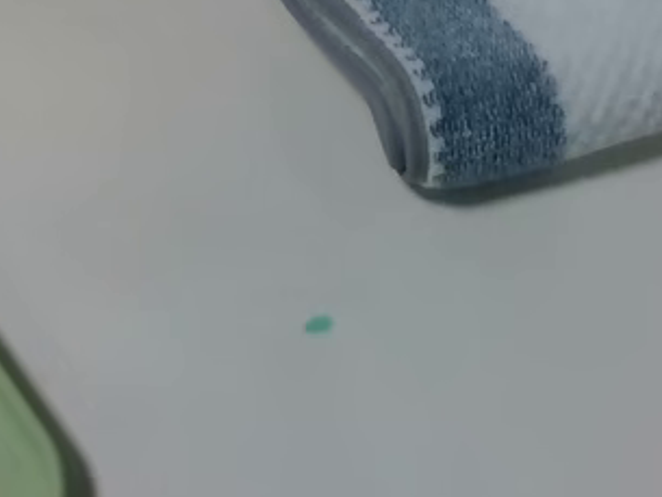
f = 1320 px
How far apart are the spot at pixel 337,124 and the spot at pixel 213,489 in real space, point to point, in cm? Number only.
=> 14.3
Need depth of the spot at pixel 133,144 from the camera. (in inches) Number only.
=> 18.1
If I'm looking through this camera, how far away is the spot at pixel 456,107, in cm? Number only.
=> 42.4
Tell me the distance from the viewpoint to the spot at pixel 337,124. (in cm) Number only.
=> 46.2
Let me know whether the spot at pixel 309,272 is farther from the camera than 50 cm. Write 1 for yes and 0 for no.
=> 0
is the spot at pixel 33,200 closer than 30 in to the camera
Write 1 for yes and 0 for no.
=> 1
